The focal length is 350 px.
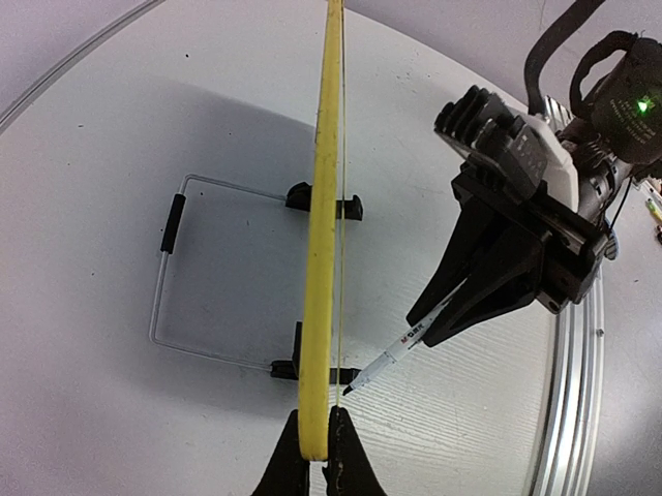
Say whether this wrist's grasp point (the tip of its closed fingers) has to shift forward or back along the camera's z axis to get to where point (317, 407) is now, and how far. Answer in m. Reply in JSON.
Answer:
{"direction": "back", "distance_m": 0.034}

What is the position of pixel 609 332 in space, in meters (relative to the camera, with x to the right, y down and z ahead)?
(0.398, 0.125, 0.364)

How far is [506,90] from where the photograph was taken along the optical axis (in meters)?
0.600

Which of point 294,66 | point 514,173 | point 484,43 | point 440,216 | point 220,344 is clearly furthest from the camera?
point 484,43

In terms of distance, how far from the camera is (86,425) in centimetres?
20.5

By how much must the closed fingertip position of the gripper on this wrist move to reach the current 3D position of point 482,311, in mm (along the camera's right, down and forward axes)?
(95, -10, 98)

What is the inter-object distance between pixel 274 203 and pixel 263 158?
0.054 meters

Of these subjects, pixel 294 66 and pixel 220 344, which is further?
pixel 294 66

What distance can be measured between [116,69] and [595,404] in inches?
28.67

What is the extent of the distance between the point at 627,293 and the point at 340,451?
0.589 meters

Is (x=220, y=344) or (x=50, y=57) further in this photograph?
(x=50, y=57)

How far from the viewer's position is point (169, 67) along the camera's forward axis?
0.377 meters

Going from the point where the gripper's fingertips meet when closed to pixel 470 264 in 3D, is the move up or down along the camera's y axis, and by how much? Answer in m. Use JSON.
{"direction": "up", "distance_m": 0.039}

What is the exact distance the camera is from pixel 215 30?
16.89 inches

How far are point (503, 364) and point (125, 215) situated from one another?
15.62 inches

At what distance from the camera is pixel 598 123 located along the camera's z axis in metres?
0.160

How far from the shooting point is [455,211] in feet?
1.267

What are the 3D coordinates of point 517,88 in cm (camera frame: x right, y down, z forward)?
(38.9, -30.6, 58.2)

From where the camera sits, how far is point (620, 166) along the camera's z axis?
6.51 inches

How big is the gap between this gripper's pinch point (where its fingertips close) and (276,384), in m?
0.181

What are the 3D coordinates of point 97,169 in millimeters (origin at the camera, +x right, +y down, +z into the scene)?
(-223, -71, 297)

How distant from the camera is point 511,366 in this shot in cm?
31.8

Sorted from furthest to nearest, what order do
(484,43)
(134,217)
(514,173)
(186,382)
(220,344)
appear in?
1. (484,43)
2. (134,217)
3. (220,344)
4. (186,382)
5. (514,173)

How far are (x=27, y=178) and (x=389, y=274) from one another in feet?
1.262

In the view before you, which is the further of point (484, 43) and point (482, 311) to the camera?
point (484, 43)

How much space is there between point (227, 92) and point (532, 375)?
47.2 cm

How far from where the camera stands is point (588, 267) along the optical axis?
0.151m
